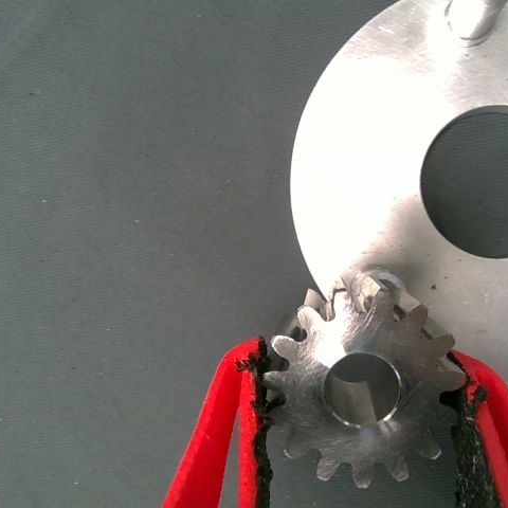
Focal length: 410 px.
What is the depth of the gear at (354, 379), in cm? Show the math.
Actual size ≈ 3.8 cm
Opposite edges: (294, 332), (438, 446)
Size in the image = √((438 − 294)² + (446 − 332)²) = 184 px
Distance = focal length × actual size / size in the image = 410 × 3.8 / 184 = 8.5 cm
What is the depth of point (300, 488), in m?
0.15
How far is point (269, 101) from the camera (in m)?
0.14
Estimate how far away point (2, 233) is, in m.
0.15
